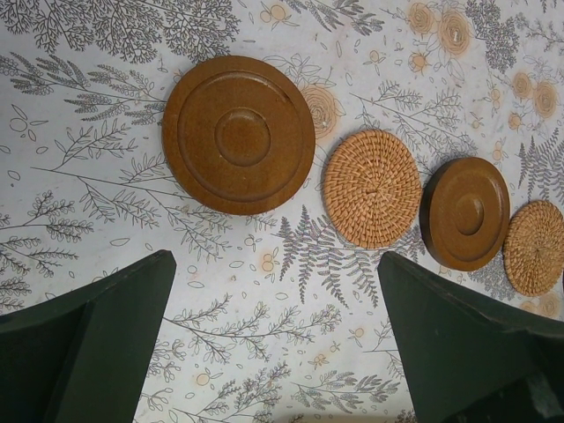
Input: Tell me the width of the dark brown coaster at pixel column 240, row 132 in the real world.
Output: 0.106 metres
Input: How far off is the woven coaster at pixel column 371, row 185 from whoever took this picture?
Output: It's 0.285 metres away.
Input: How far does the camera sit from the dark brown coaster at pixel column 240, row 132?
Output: About 0.239 metres from the camera.
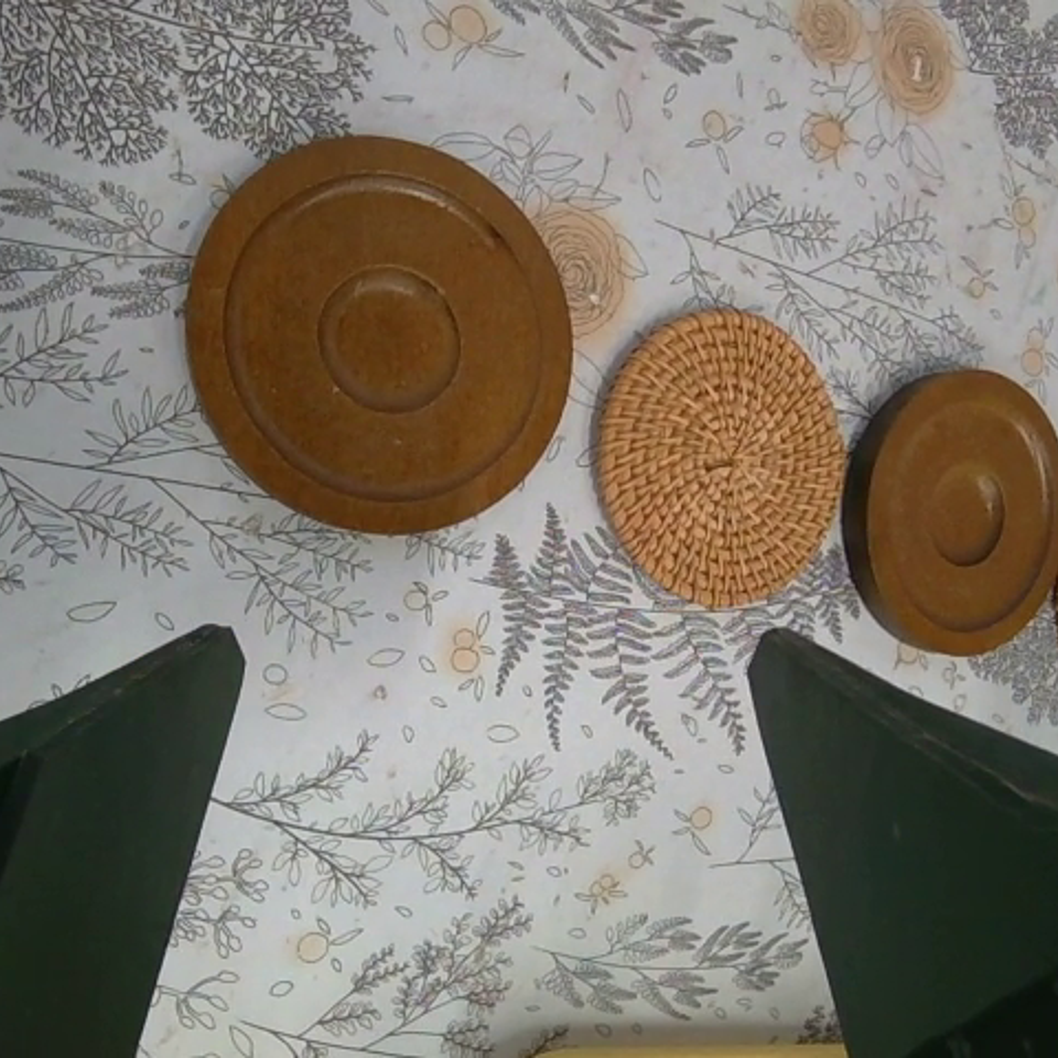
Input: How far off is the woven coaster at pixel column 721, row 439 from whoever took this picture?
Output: It's 0.285 metres away.
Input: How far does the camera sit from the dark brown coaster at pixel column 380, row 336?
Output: About 0.239 metres from the camera.
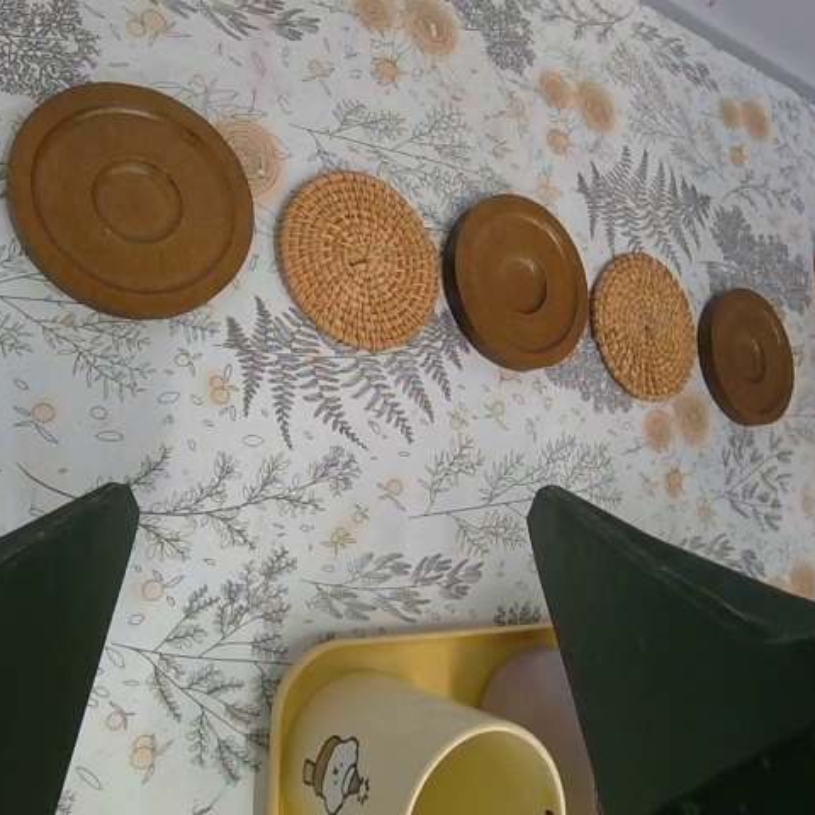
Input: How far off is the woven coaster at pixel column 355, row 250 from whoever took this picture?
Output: It's 0.354 metres away.
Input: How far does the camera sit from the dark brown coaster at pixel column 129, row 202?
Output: About 0.299 metres from the camera.
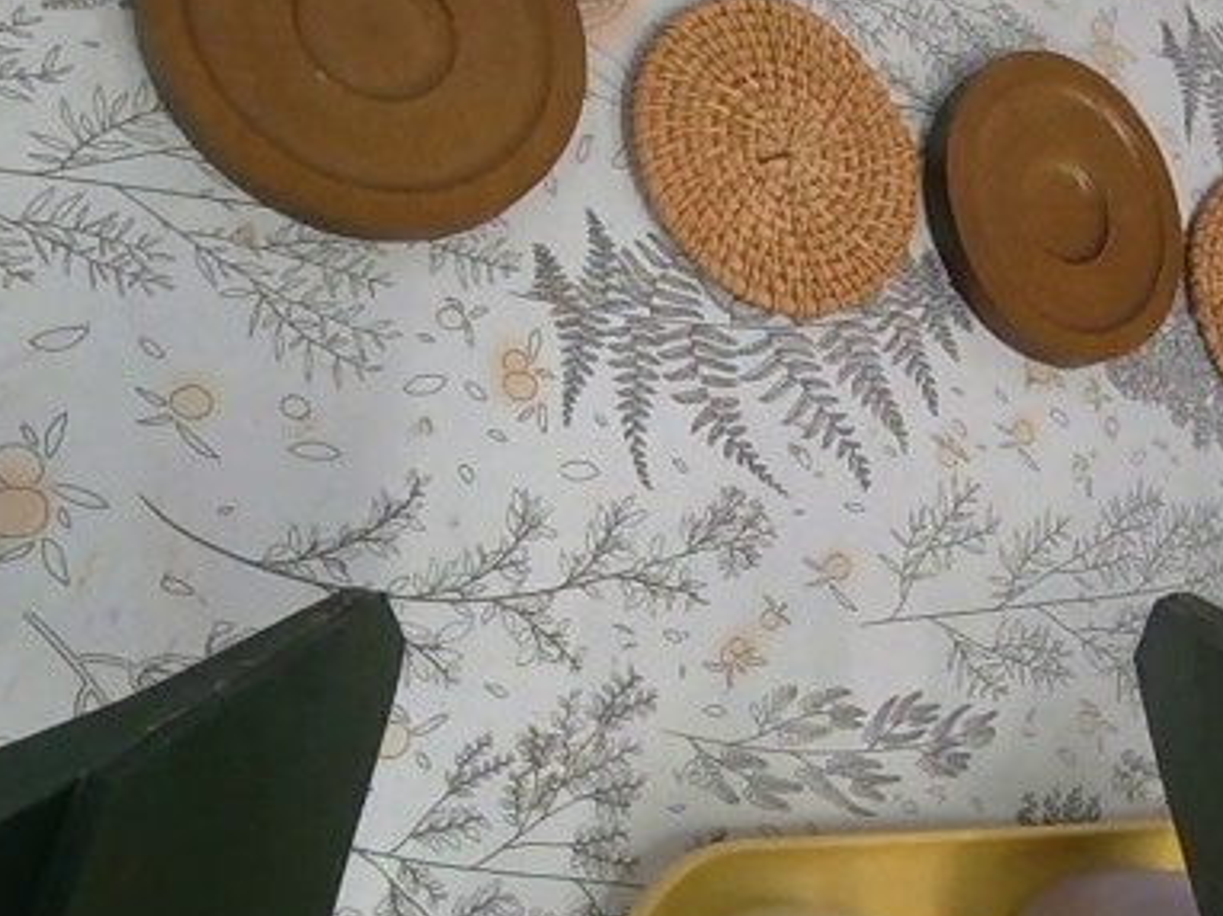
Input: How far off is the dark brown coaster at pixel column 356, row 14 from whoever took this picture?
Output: It's 0.308 metres away.
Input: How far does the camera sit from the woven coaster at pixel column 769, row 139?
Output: About 0.369 metres from the camera.
